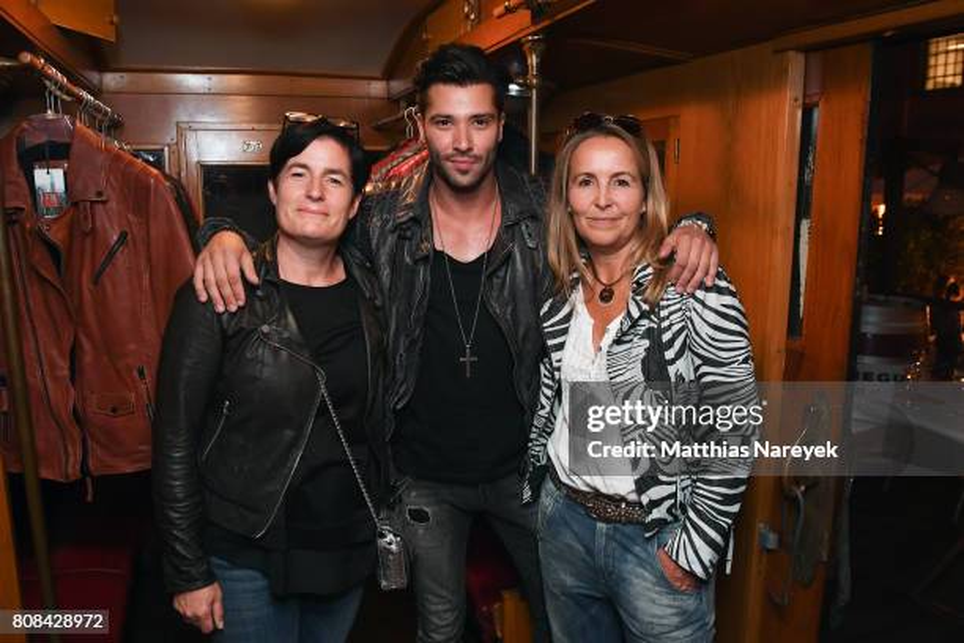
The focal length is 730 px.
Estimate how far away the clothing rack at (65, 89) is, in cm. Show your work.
Endpoints: (20, 52), (120, 126)
Actual size ≈ 35.7 cm
Size in the image = √((120 - 20)² + (126 - 52)²) = 124 px
Distance = focal length · actual size / size in the image = 730 · 35.7 / 124 = 210.2 cm
